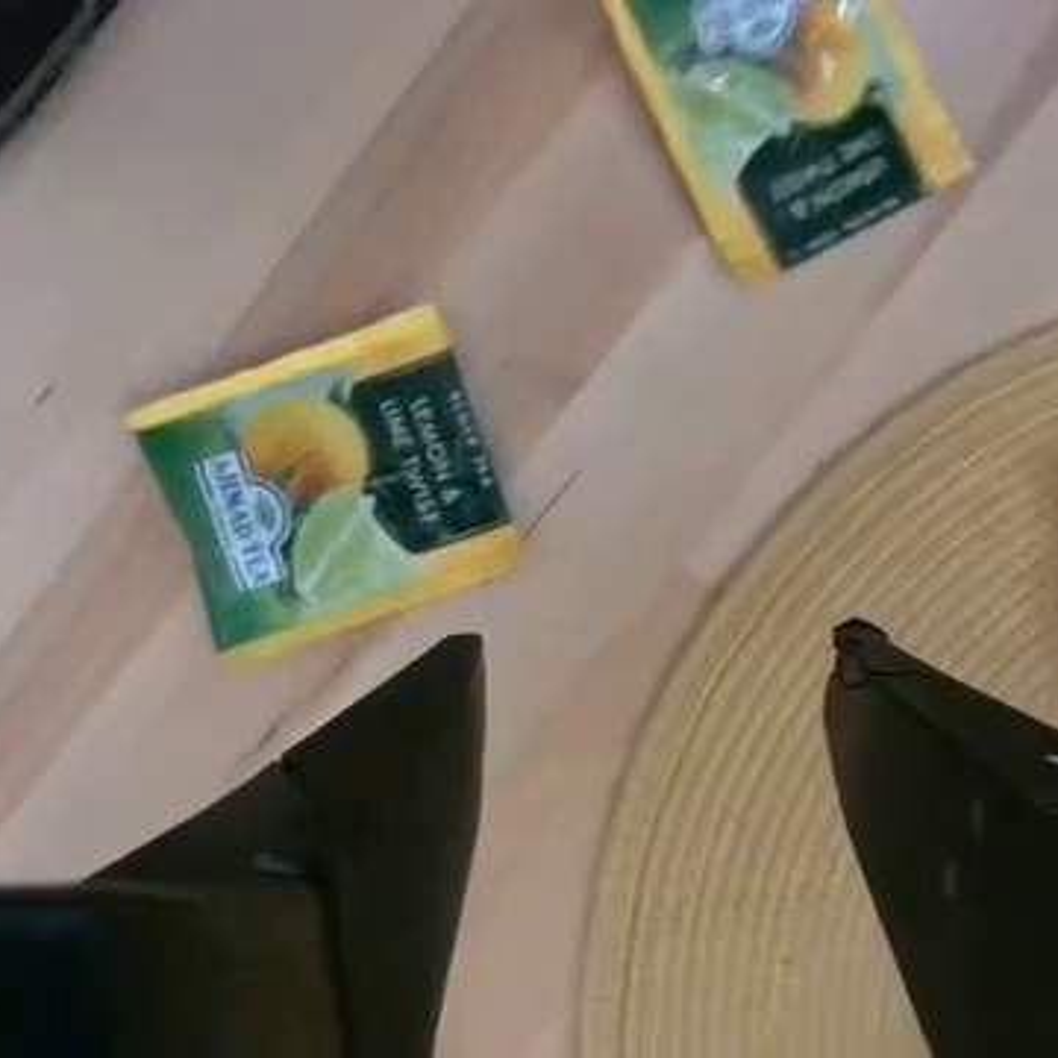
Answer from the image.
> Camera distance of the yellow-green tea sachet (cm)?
22.4
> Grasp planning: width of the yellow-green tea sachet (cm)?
7.2
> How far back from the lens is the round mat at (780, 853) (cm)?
23.7
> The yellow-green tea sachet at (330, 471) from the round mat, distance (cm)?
14.4
